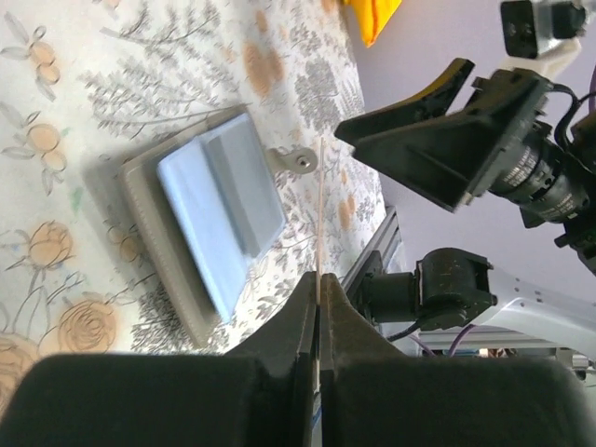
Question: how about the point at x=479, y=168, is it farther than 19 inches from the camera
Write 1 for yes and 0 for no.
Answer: 0

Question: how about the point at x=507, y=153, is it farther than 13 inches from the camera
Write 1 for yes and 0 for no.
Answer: 0

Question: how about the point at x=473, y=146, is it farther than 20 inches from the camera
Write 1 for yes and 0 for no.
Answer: 0

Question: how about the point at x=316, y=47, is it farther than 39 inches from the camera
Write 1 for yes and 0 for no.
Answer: 0

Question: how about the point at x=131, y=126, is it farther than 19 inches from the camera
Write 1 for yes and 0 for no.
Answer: 0

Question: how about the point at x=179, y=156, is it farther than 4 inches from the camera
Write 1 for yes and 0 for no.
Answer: 1

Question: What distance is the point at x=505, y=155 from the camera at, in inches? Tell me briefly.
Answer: From the lens, the point at x=505, y=155 is about 10.2 inches away.

